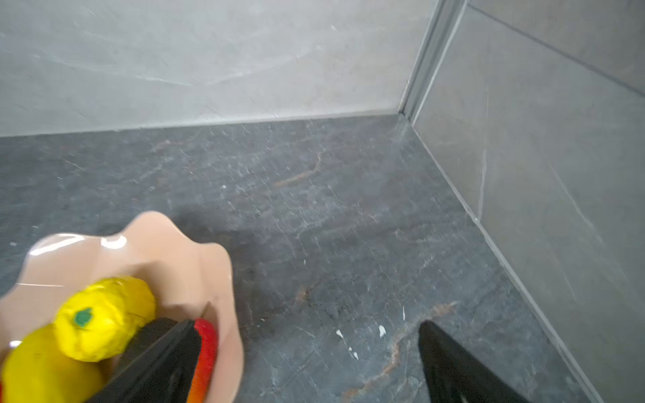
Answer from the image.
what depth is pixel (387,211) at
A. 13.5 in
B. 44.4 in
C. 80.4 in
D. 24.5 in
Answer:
A
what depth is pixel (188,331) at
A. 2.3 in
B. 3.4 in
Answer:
B
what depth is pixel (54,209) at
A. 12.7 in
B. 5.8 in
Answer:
A
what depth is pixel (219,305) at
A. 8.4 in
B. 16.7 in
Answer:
A
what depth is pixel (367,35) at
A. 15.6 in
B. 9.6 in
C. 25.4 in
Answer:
A
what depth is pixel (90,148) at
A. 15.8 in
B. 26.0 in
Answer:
A
